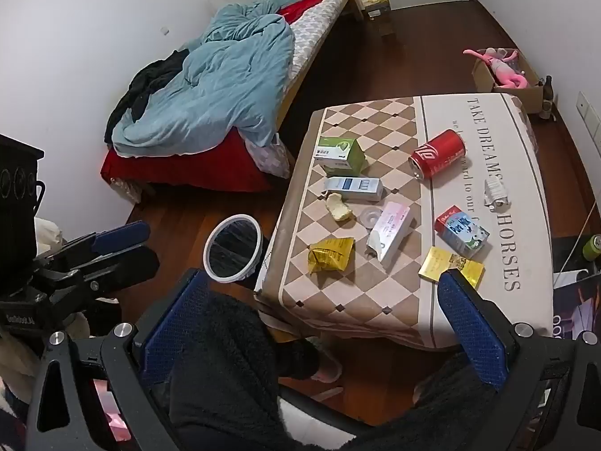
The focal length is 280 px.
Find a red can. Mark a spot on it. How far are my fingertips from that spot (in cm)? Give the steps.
Where the fingertips would meet: pixel (326, 267), depth ≈ 12.9 cm
Red can: pixel (435, 155), depth ≈ 47.9 cm
Forward = object depth - fingertip depth = 47.9 - 12.9 = 35.0 cm
Right of the fingertips ≈ 20.4 cm
Down from the fingertips ≈ -10.2 cm
Total distance = sqrt(forward^2 + right^2 + down^2) = sqrt(35.0^2 + 20.4^2 + (-10.2)^2) = 41.8 cm
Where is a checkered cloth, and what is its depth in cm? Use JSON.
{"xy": [368, 298], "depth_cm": 43.4}
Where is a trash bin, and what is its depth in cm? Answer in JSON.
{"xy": [234, 252], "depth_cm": 97.9}
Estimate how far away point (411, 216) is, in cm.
47.6
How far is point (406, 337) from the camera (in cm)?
42.6
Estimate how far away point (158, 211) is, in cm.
164.4
